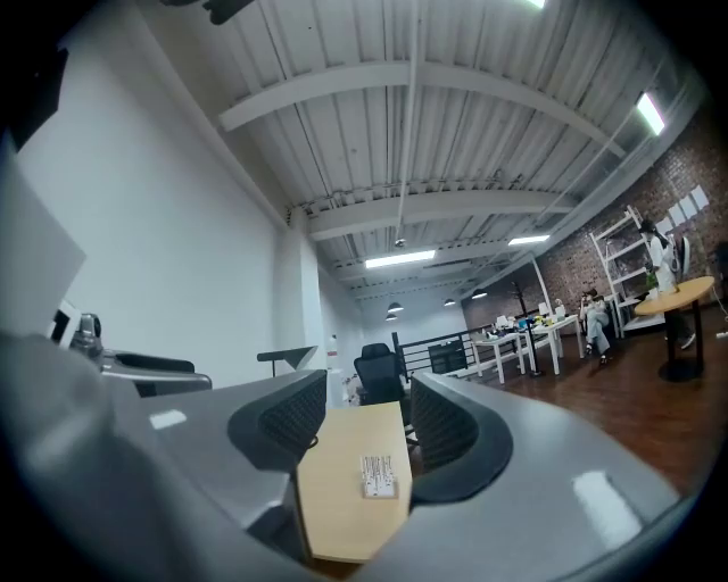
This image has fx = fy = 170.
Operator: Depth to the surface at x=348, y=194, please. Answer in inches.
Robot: Somewhere near 78 in.
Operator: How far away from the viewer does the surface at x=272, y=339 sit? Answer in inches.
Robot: 56 in, roughly.
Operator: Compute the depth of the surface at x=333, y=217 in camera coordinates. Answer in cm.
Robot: Close to 216 cm.
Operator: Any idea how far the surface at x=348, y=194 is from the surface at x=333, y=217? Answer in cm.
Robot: Around 35 cm.
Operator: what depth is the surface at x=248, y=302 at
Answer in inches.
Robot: Depth: 47 in.
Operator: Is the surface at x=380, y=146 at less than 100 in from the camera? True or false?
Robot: True
